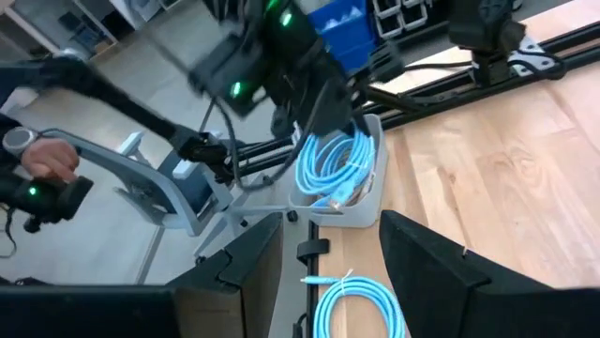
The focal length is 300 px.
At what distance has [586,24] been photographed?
524 millimetres

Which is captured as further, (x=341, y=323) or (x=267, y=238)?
(x=341, y=323)

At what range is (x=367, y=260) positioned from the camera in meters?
0.47

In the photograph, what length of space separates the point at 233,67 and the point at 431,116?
1.403 ft

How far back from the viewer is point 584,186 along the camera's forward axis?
1.282 feet

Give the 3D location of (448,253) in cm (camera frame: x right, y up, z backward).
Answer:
(3.5, -1.9, -7.1)

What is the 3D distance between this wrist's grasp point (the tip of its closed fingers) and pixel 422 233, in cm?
3.5

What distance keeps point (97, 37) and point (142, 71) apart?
139.3 centimetres

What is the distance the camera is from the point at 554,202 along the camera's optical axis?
39.6cm

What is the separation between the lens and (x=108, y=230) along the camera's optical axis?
2.60 m

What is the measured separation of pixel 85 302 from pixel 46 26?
7.04m

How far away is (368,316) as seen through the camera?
1.383 ft

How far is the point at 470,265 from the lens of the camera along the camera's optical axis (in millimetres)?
65

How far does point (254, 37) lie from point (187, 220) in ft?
3.67

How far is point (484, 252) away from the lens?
0.40 metres

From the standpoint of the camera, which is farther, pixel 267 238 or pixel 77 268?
pixel 77 268

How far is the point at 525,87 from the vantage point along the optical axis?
1.714 feet

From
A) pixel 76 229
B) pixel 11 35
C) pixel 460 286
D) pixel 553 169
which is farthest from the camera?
pixel 11 35

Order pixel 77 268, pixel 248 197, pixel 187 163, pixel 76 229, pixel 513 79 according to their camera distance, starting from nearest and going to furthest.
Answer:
pixel 513 79, pixel 187 163, pixel 248 197, pixel 77 268, pixel 76 229

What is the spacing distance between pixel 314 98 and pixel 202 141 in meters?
0.43

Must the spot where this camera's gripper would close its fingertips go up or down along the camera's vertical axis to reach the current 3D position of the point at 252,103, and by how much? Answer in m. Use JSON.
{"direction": "up", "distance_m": 0.090}

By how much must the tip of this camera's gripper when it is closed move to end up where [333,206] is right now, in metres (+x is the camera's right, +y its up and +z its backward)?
(0.039, -0.036, -0.360)

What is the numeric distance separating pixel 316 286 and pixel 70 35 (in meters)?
6.87

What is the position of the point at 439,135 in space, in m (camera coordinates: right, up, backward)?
(0.251, 0.064, -0.548)

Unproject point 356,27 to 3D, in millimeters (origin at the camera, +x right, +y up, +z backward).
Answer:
(369, 956, -2012)

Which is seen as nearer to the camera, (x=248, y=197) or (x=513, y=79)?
(x=513, y=79)

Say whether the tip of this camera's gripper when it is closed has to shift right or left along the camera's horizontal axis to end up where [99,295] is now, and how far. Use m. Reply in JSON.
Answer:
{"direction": "left", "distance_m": 0.034}
